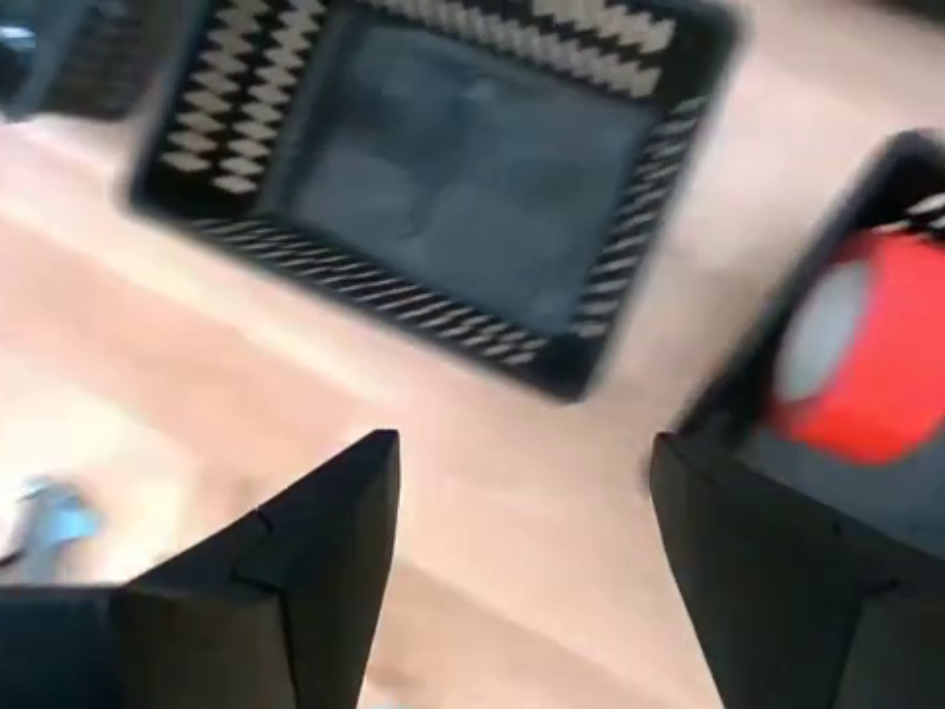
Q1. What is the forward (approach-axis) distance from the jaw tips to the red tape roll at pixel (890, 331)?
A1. about 53 millimeters

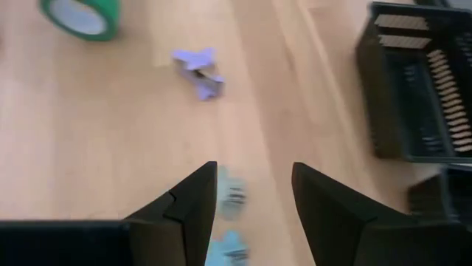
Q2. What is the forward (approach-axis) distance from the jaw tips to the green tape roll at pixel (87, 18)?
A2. about 158 millimeters

